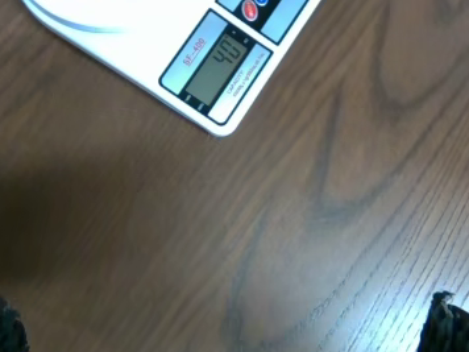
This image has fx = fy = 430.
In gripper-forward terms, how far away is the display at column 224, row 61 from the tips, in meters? Around 0.237 meters.
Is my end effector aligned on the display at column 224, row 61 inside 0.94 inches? Yep.
